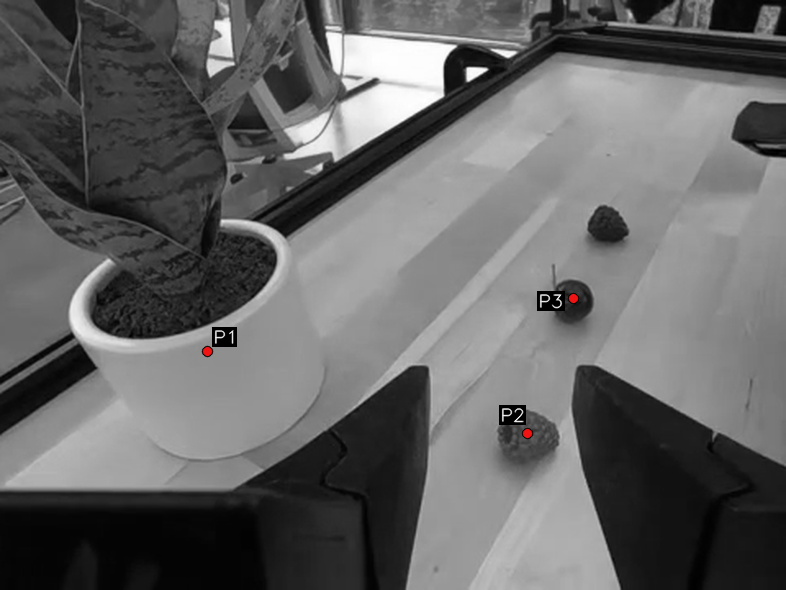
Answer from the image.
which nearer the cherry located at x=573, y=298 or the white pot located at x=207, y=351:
the white pot
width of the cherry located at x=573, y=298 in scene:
0.9 inches
